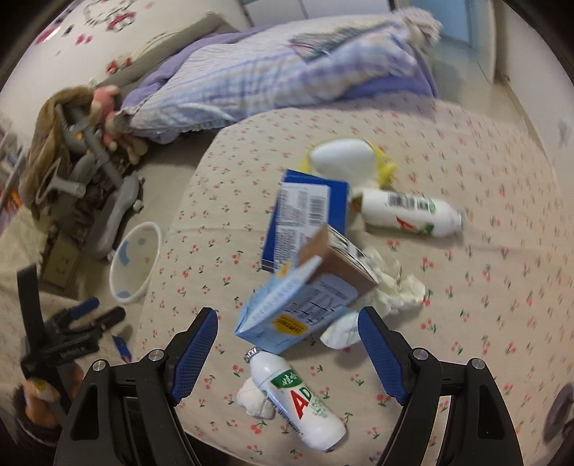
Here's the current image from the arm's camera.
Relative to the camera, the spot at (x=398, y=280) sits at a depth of 200 mm.
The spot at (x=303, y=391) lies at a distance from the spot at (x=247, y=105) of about 628 mm.
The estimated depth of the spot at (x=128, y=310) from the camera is 751 mm.
